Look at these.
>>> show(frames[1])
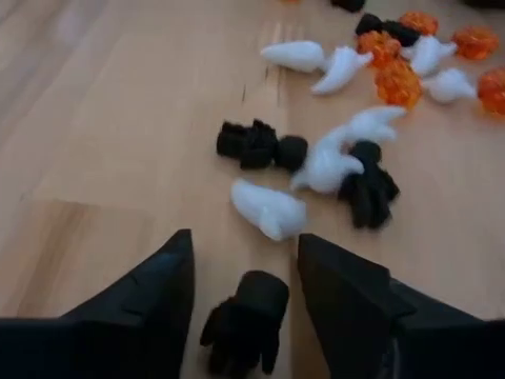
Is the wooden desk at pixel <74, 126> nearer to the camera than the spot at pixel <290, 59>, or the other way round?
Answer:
The wooden desk at pixel <74, 126>.
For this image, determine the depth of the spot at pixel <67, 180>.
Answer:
4.7 in.
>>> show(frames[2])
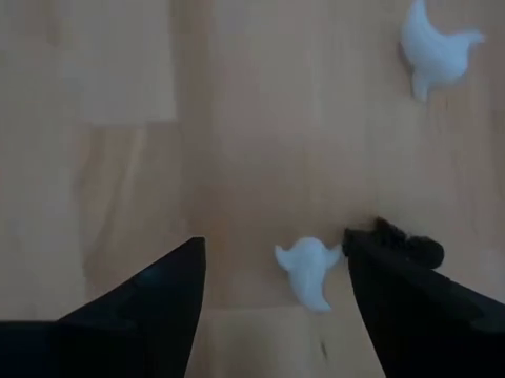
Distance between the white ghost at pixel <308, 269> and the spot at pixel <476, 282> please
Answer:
2.6 in.
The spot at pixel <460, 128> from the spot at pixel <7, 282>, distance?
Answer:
7.8 in.
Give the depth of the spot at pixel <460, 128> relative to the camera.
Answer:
5.2 in.
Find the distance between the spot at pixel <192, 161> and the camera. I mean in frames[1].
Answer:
5.2 in.
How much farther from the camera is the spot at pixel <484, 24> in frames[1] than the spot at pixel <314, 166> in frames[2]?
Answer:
3.3 in.
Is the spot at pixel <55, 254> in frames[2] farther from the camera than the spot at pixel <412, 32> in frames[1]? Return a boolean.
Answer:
False
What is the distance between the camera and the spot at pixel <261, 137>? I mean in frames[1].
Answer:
5.2 in.
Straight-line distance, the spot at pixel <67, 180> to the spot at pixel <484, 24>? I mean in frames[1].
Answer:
9.9 in.
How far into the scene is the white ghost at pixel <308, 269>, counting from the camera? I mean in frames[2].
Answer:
5.5 in.
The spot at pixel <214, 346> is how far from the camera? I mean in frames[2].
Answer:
5.6 in.
